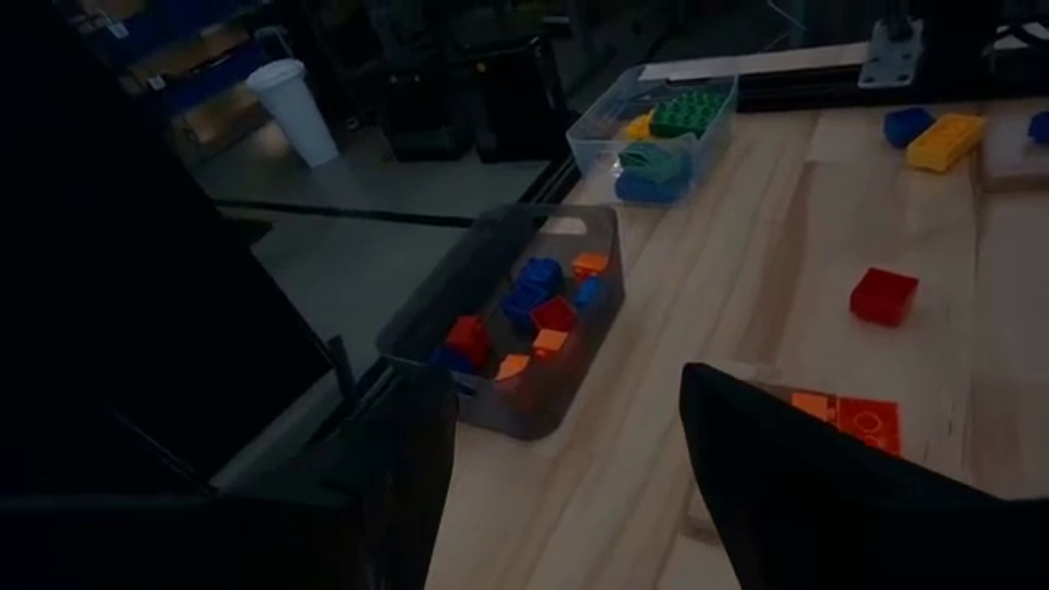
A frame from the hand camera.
To bring the blue brick at x=908, y=122 to the horizontal middle of the image, push it to the left.
the way the yellow brick at x=953, y=136 has to move sideways to be horizontally centred in the shot: left.
